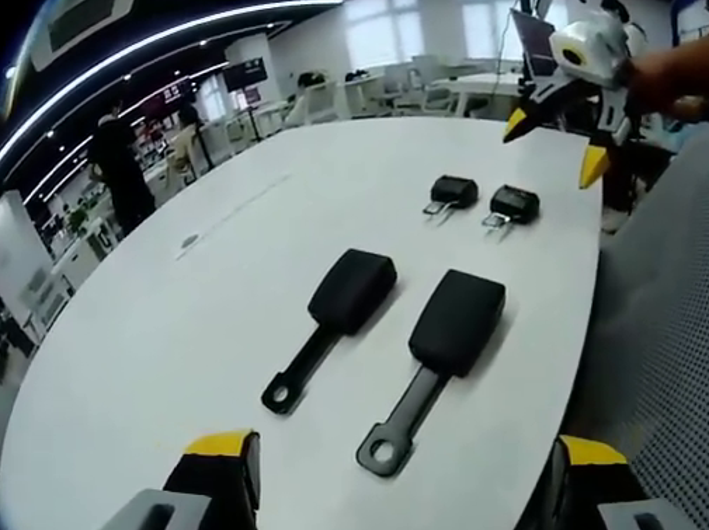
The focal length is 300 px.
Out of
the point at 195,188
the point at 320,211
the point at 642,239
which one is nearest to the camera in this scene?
the point at 642,239

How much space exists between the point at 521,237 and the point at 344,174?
0.317 meters

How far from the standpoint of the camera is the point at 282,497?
0.149m

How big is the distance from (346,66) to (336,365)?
5082mm

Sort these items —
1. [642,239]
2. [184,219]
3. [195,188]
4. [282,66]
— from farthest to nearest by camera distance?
[282,66] → [195,188] → [184,219] → [642,239]

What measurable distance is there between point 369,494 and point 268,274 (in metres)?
0.251

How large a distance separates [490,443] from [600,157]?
0.271 m

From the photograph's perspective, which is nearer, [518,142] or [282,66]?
[518,142]

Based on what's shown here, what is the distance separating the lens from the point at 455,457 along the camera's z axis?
0.472 ft

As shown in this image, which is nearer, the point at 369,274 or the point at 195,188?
the point at 369,274

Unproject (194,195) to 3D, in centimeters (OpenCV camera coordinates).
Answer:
(-42.9, -18.9, 70.0)

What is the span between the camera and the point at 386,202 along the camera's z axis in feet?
1.259

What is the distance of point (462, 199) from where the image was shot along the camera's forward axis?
1.098 ft

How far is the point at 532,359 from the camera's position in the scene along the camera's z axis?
0.176 m

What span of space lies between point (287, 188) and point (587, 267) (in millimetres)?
470

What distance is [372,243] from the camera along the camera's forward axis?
323 millimetres

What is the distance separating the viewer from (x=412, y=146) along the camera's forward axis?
541mm

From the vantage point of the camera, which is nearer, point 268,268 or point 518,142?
point 268,268

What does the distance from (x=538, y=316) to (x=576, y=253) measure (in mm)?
100

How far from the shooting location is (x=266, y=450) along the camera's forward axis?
17.8 centimetres

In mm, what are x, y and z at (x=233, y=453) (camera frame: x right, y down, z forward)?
(-43, 59, 78)

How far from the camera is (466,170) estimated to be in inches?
16.27

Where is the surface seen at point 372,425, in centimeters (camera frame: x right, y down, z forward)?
(0.9, 10.1, 17.0)
